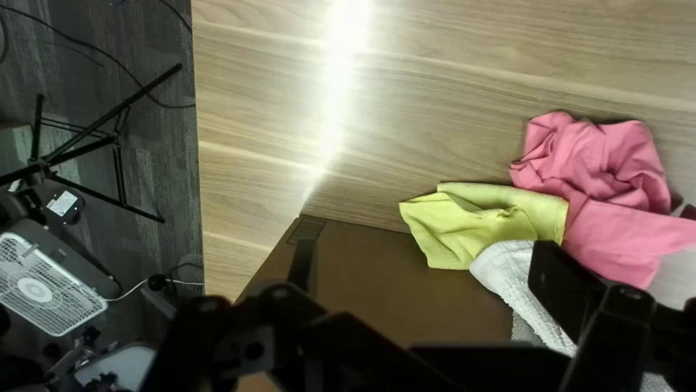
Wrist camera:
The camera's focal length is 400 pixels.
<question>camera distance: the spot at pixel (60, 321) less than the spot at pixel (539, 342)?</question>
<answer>No.</answer>
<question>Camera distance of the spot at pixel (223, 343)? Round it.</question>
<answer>Around 4 in.</answer>
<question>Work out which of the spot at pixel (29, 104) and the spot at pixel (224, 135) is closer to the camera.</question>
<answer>The spot at pixel (224, 135).</answer>
